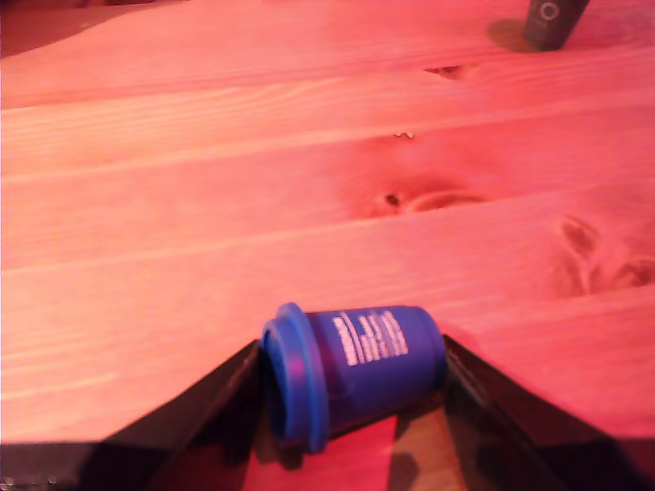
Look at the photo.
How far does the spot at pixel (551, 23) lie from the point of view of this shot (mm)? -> approximately 235 millimetres
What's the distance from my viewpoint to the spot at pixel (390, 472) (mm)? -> approximately 120 millimetres
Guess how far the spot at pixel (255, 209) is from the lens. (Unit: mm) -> approximately 175 millimetres
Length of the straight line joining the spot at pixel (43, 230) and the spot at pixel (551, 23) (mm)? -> approximately 250 millimetres
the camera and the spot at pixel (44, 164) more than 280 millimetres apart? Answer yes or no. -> no
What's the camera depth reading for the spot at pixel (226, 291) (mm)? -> approximately 153 millimetres
